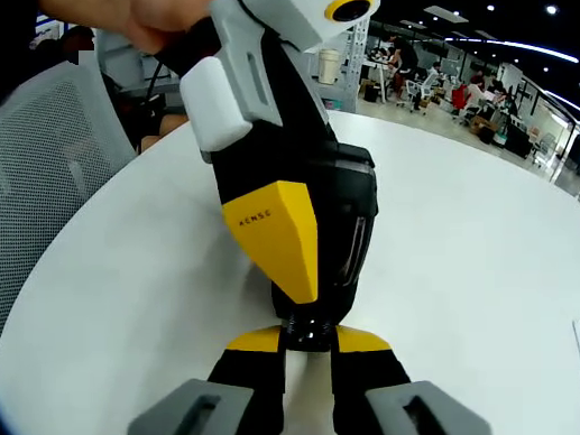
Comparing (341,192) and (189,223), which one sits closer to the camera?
(341,192)

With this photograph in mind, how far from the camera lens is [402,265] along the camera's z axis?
0.545ft

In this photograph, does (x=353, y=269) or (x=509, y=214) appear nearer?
(x=353, y=269)

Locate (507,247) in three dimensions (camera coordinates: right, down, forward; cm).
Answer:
(24.0, 3.4, 17.9)

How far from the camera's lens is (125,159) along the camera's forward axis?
0.274 m

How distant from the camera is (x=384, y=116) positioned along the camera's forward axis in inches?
115.36

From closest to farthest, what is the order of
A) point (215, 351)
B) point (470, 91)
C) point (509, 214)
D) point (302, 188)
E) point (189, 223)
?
point (302, 188)
point (215, 351)
point (189, 223)
point (509, 214)
point (470, 91)

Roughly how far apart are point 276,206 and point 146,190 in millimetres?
216

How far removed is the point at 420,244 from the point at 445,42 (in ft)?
20.717

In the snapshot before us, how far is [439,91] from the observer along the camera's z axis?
12.227 feet

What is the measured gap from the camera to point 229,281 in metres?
0.152

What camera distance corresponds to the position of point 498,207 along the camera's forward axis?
0.235m

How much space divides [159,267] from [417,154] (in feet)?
1.218

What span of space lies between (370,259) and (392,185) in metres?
0.118

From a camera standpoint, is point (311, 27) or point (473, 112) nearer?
point (311, 27)

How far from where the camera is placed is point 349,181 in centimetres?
9.3

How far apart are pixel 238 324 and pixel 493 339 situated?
0.182 m

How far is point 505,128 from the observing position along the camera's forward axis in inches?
106.63

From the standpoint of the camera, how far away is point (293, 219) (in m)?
0.077

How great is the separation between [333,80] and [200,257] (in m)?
0.981

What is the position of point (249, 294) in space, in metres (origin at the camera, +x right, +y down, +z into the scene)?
(-0.027, 0.049, 0.146)

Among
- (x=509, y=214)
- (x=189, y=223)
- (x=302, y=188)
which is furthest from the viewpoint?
(x=509, y=214)

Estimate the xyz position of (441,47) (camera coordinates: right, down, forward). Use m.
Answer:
(3.383, -3.991, 3.578)
